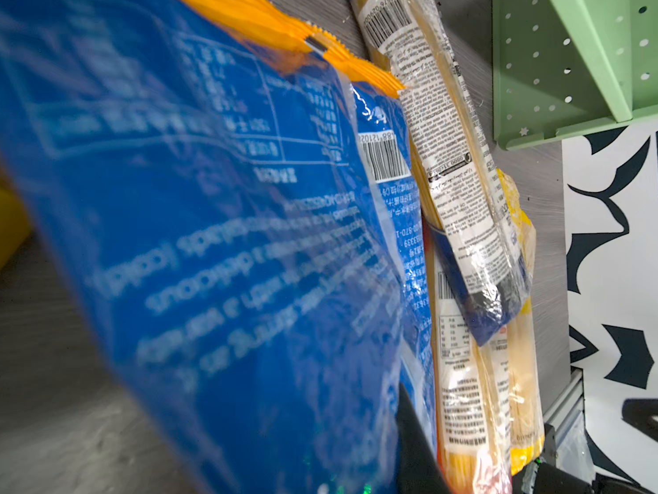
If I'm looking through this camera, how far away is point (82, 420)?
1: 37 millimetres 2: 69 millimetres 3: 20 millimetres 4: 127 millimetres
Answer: 4
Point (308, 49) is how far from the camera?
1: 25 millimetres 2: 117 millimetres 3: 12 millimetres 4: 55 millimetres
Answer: 2
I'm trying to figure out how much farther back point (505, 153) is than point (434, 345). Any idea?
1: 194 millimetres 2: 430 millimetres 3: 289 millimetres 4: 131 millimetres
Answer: 4
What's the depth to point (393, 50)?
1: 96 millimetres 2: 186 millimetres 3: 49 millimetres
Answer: 2
